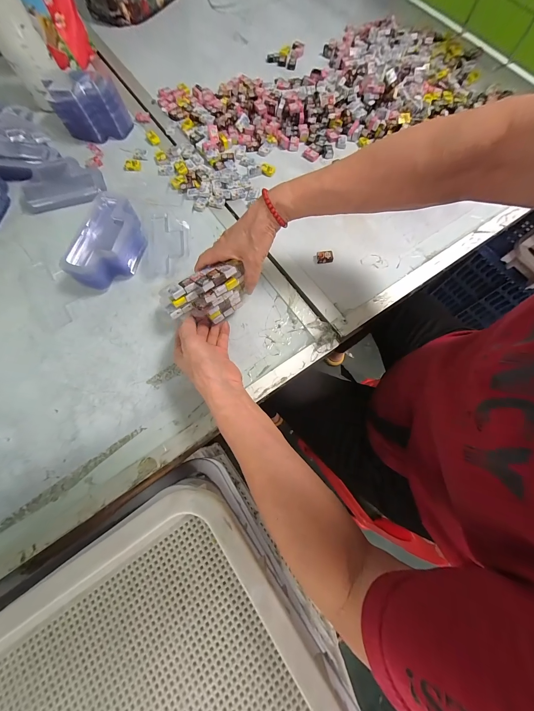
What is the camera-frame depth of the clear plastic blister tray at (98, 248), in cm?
38.6
